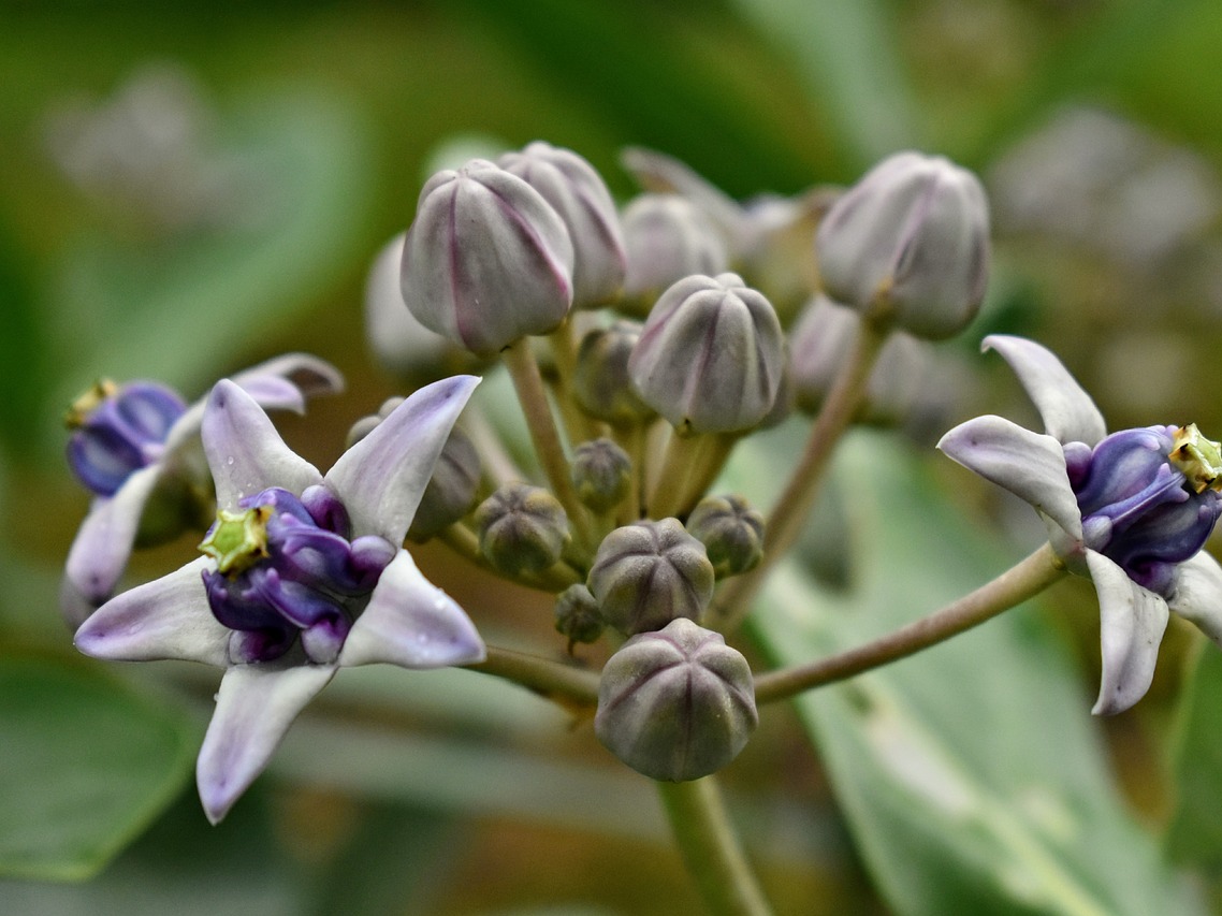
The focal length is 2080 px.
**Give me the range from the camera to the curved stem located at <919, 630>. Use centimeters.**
The curved stem located at <919, 630> sits about 19.2 centimeters away.

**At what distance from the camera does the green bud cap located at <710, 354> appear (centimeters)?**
Depth: 19.3 centimeters.

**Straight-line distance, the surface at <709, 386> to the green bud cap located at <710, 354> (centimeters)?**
Somewhere around 0.3 centimeters.

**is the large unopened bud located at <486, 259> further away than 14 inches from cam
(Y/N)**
N

